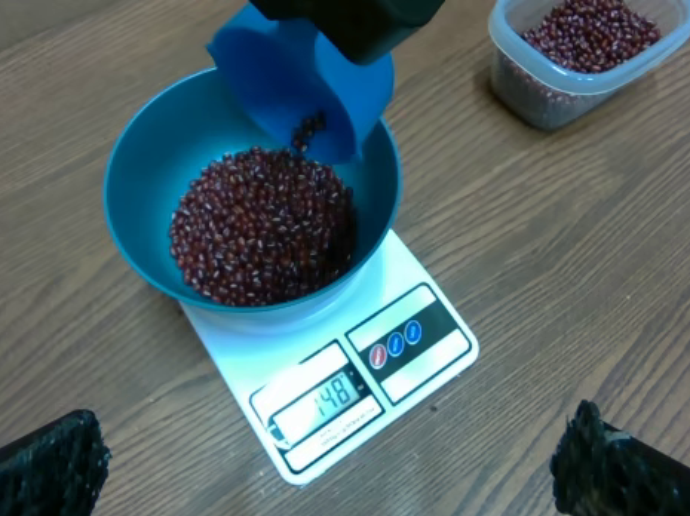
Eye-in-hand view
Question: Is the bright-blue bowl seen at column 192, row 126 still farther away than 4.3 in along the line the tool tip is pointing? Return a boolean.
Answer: true

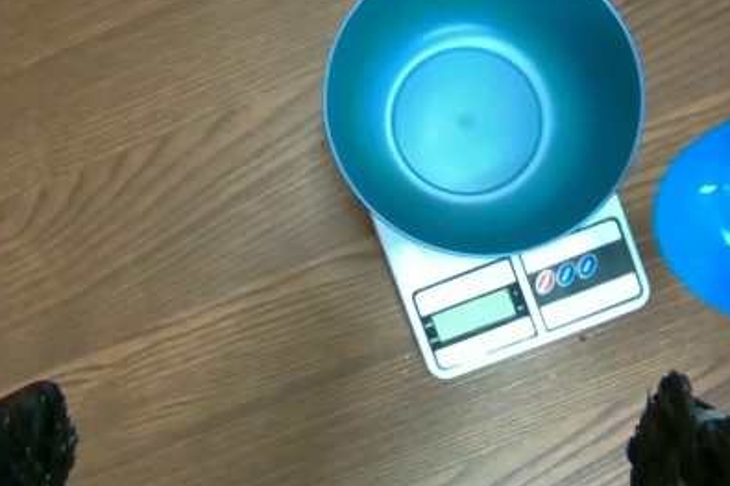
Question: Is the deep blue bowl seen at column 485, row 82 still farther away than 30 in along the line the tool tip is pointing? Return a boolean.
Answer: false

